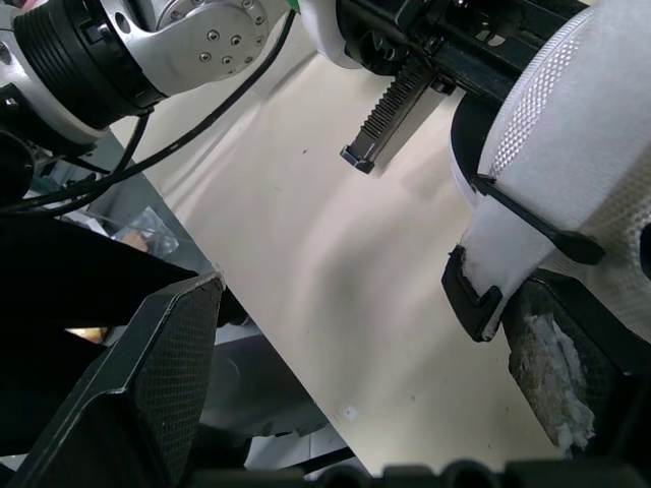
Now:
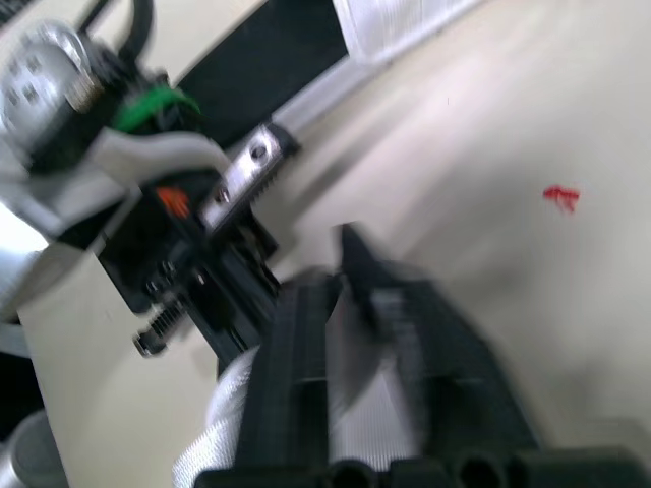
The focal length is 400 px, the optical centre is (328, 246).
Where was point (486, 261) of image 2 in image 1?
out of view
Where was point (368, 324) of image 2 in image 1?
on the gripper
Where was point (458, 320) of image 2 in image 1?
on the gripper
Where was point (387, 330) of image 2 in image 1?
on the gripper
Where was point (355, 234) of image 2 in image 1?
on the gripper
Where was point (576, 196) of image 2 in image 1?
out of view
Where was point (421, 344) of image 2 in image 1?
on the gripper
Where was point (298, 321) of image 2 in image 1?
on the gripper
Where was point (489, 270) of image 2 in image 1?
out of view
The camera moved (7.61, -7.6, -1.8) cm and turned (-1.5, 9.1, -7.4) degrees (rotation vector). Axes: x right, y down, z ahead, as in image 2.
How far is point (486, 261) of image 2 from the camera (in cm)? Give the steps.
In image 1: out of view, so can't triangulate
Estimated depth ≈ 17.1 cm
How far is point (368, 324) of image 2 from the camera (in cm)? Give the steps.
In image 1: it moves with the camera, so can't triangulate
Estimated depth ≈ 9.1 cm
